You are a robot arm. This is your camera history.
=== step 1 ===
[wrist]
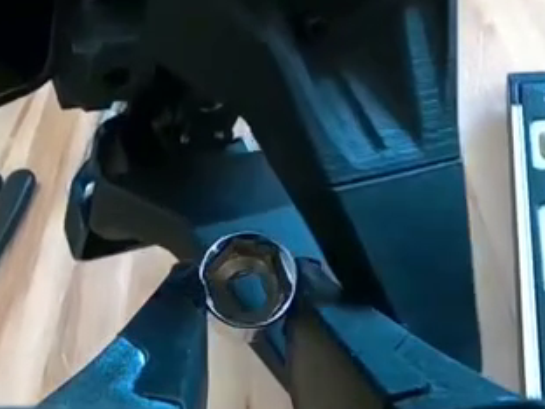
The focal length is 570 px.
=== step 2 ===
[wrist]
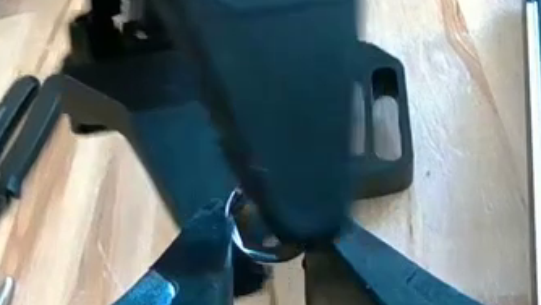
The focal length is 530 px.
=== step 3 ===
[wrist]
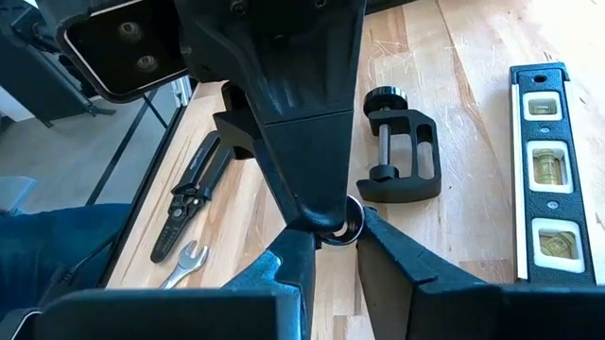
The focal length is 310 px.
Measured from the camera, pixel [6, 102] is 237.5 cm away.
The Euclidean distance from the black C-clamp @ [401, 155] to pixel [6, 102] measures 326.9 cm.
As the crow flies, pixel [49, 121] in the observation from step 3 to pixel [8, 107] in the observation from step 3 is 29.1 cm.
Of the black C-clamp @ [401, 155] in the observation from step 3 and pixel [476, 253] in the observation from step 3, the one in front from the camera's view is pixel [476, 253] in the observation from step 3.
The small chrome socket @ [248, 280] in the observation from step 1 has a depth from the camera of 10.1 cm.
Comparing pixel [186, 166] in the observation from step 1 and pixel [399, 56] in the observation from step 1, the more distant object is pixel [186, 166] in the observation from step 1.
